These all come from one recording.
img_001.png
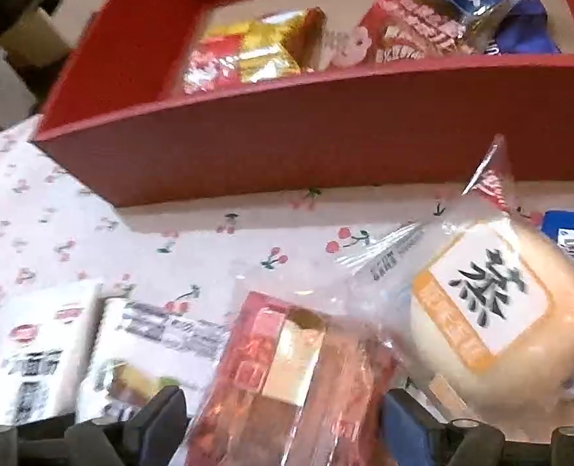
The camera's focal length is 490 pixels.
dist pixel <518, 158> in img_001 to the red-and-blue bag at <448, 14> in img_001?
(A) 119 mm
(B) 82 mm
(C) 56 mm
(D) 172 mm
B
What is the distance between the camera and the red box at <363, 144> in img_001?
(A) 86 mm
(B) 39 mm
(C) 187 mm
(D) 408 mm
C
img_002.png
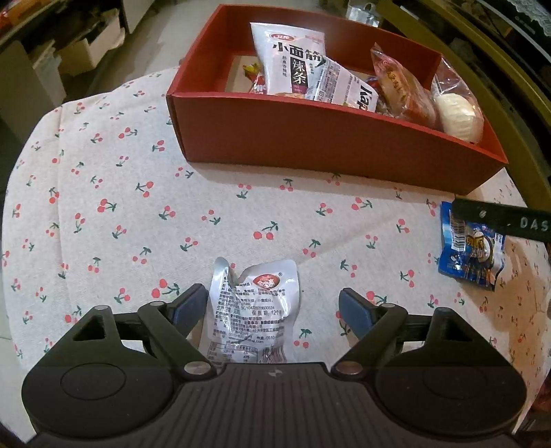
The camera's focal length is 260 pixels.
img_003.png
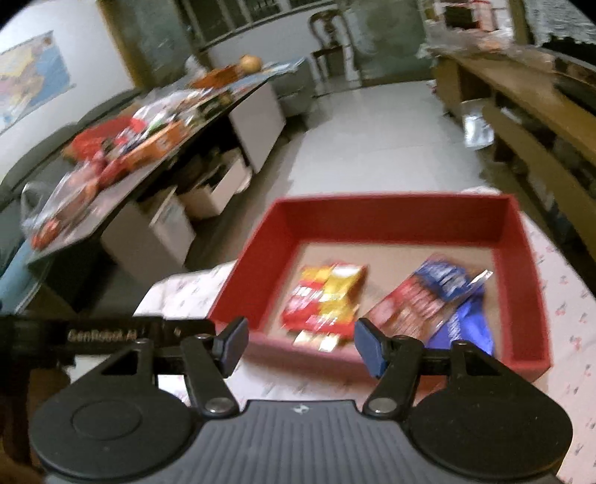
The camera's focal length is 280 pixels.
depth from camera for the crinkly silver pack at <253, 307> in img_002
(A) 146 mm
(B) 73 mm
A
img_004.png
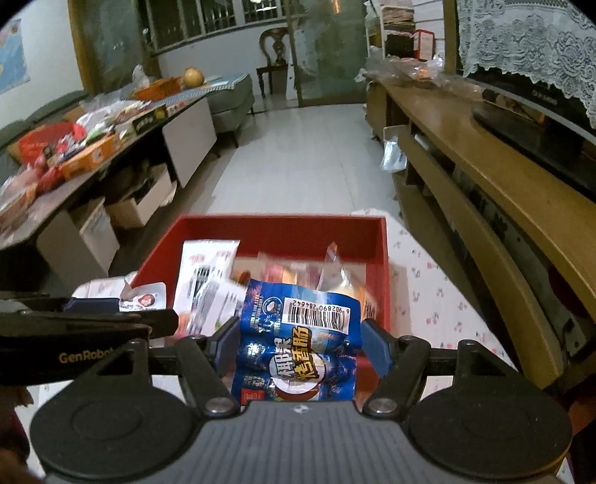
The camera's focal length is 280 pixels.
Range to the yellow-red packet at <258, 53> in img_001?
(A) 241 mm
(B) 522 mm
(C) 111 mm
A
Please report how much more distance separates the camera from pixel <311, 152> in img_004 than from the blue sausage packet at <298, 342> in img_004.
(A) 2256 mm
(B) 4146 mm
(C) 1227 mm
C
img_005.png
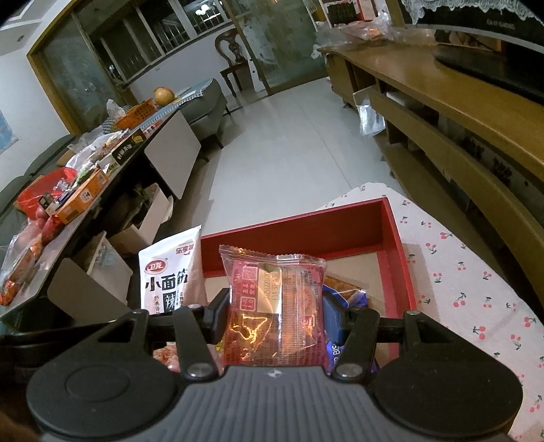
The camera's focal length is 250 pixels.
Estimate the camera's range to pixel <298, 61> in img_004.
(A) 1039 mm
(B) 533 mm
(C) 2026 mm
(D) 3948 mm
C
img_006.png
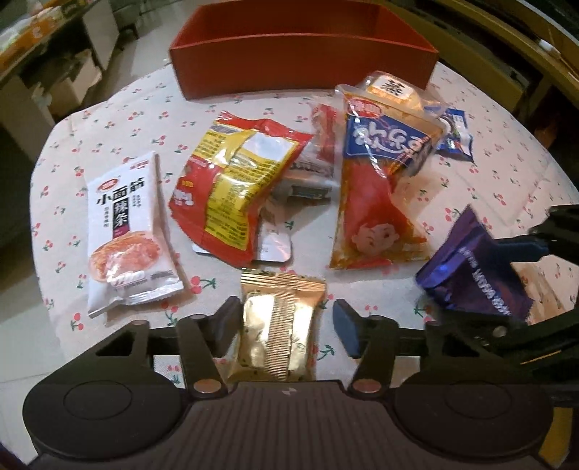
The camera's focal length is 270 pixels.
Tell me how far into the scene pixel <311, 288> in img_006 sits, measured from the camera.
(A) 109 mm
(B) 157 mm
B
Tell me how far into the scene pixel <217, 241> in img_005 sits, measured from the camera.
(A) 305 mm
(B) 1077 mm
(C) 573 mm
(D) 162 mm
A
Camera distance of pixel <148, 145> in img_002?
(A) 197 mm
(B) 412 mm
A
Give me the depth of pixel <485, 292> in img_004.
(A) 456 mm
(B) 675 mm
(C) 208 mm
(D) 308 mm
A
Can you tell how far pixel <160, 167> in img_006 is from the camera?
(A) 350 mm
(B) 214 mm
B
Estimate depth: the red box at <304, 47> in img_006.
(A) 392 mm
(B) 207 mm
B
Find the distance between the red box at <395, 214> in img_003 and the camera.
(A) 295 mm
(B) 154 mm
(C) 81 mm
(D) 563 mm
A
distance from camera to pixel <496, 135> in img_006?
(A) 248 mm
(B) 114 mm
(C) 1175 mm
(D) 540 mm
A
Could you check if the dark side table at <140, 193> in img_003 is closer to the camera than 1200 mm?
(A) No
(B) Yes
B
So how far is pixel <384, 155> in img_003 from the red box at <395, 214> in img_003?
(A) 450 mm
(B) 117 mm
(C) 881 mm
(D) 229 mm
C
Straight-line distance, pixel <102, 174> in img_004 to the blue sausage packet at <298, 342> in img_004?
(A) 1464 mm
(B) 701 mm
B
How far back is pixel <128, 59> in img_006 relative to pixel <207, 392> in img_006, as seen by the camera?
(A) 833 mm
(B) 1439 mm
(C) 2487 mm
A
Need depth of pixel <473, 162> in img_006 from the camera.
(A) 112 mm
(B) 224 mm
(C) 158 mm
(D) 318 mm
B
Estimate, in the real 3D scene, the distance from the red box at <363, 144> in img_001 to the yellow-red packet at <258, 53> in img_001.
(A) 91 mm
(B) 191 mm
A
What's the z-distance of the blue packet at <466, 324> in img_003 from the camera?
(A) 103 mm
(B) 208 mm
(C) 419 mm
B
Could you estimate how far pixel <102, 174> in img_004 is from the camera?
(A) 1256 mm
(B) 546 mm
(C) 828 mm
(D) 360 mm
B
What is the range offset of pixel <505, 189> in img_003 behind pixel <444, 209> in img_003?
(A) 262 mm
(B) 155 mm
A
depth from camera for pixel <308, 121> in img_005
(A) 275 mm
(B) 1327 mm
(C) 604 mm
B
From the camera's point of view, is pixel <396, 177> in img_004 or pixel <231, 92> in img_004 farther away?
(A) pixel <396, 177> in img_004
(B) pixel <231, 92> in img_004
B
